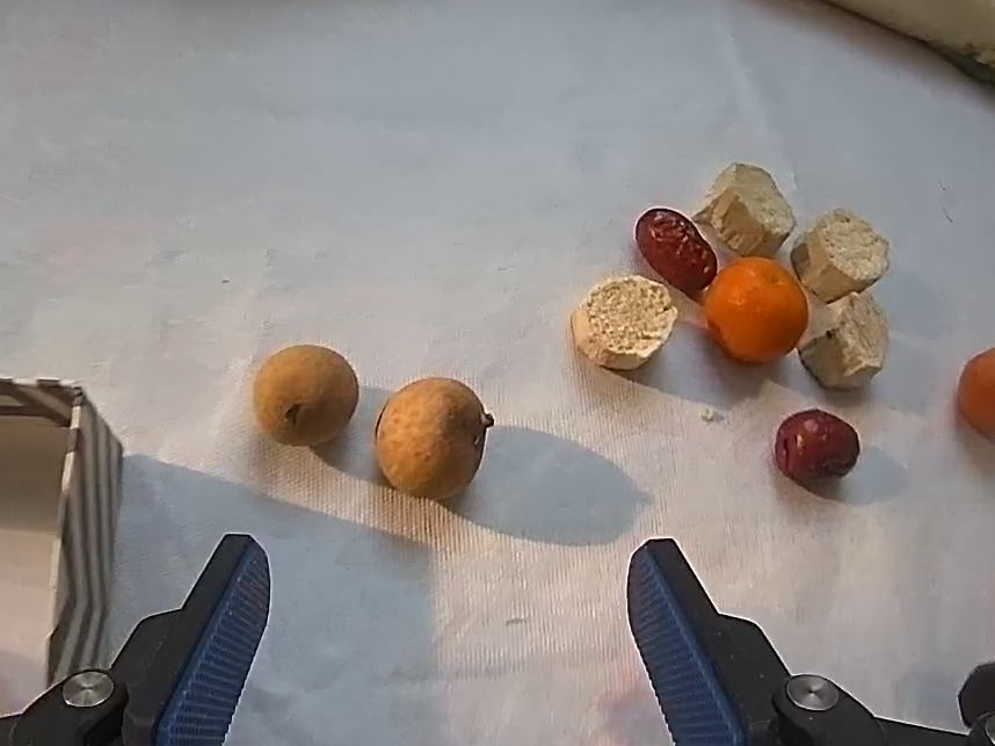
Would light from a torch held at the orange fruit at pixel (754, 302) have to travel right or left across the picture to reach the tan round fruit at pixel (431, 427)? left
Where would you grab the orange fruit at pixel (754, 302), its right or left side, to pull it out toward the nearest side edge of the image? right
